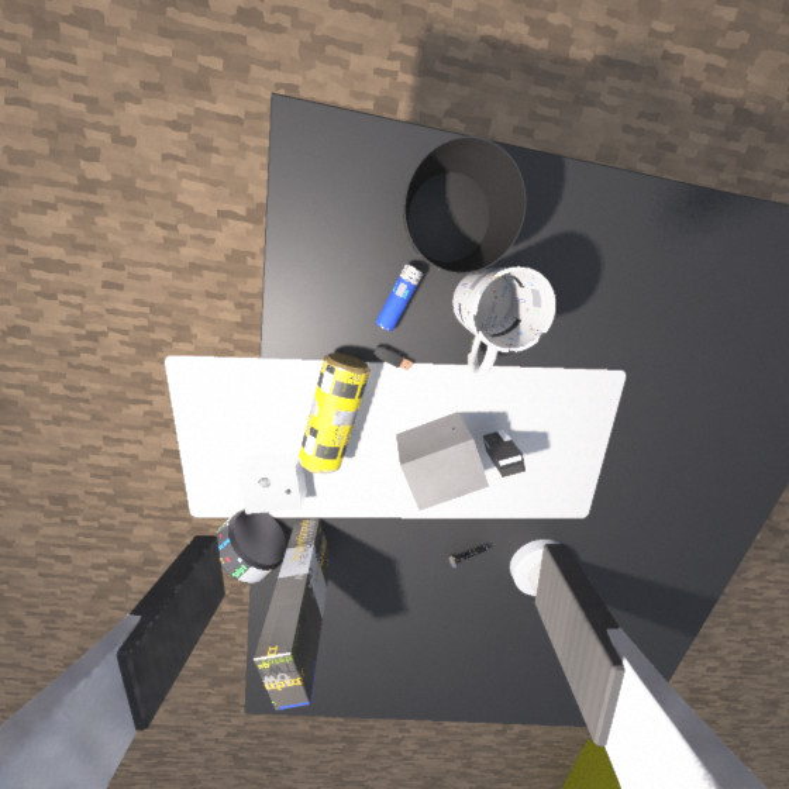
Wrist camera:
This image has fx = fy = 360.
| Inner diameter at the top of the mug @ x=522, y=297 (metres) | 0.067 |
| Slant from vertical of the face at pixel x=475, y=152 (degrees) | 6 |
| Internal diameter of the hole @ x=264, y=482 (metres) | 0.016 |
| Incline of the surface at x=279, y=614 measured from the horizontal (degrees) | 90 |
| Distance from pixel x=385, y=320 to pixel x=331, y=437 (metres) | 0.141 |
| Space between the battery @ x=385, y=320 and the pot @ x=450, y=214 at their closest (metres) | 0.013 |
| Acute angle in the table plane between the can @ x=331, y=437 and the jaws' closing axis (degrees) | 73 |
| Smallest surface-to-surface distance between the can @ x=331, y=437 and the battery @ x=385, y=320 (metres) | 0.044 |
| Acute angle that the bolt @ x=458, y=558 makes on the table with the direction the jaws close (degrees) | 25 |
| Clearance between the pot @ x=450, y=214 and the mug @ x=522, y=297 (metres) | 0.005 |
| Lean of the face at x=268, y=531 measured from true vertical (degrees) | 0 |
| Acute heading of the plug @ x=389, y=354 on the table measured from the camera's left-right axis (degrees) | 27 |
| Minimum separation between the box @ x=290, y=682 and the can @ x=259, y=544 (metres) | 0.007 |
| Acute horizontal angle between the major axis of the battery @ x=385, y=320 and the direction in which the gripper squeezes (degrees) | 62 |
